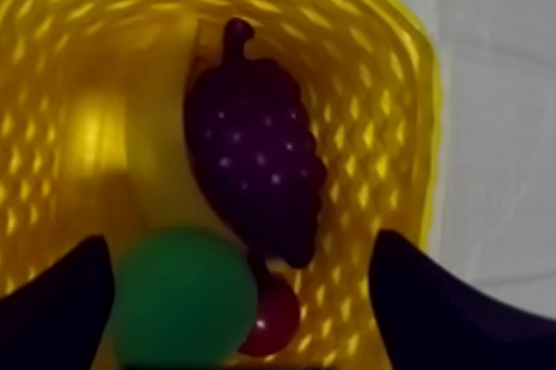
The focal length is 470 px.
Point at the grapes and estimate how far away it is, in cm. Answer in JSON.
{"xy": [257, 155], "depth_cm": 22.0}
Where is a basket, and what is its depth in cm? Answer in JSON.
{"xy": [407, 52], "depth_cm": 19.1}
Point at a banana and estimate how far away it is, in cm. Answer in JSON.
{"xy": [151, 149], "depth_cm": 22.5}
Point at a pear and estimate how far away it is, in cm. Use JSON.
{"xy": [183, 295], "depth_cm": 18.3}
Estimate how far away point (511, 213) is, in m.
0.306
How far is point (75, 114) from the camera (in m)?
0.233
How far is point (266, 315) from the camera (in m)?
0.225
